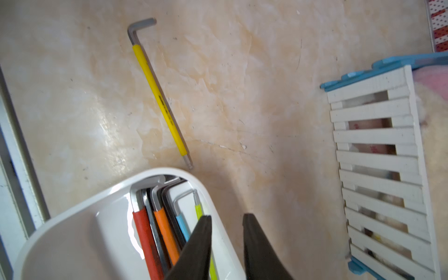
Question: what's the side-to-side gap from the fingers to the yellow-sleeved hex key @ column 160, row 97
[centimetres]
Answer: 8.4 centimetres left

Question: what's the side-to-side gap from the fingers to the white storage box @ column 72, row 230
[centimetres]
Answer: 16.6 centimetres left

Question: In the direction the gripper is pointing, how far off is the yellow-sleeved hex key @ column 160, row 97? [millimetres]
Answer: approximately 138 millimetres

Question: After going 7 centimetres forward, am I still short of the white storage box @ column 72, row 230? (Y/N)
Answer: N

